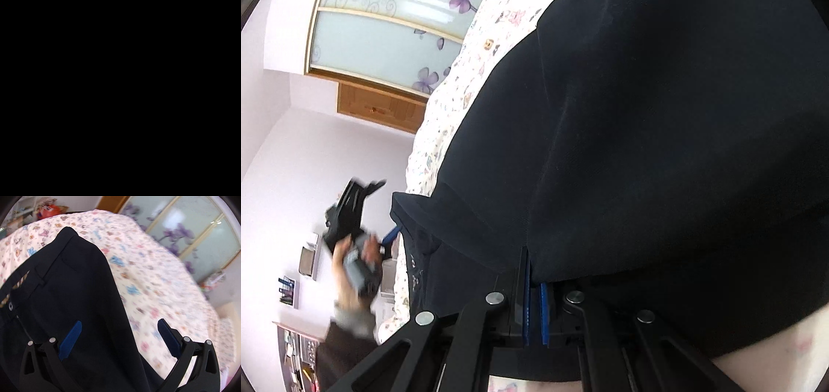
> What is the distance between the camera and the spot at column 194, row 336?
30.2 cm
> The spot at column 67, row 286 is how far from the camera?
16.8 cm
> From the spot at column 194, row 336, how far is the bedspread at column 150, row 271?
37.8 cm
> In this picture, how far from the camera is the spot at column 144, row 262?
38.3 cm
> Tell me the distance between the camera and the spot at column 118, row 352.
15.8 cm
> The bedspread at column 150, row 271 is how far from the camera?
37.7 cm
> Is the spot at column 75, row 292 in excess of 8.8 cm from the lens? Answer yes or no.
Yes
